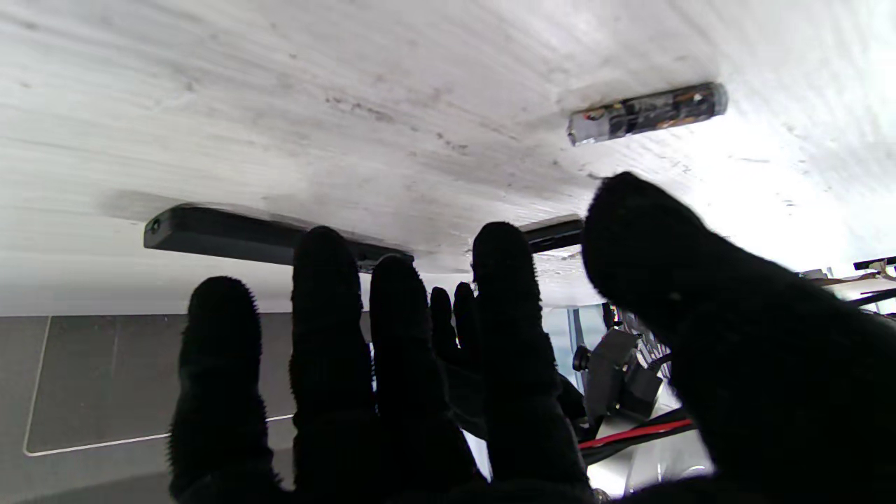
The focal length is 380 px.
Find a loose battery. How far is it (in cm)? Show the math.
Location: (648, 112)
Edge pixels: (643, 95), (650, 131)
Span in the image = √((650 - 643)² + (131 - 95)²) = 37 px
Real span ≈ 1.1 cm
Distance from the camera = focal length · real span / span in the image = 380 · 1.1 / 37 = 11.3 cm
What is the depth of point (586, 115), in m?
0.118
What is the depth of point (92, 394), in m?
0.409
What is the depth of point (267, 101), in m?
0.100
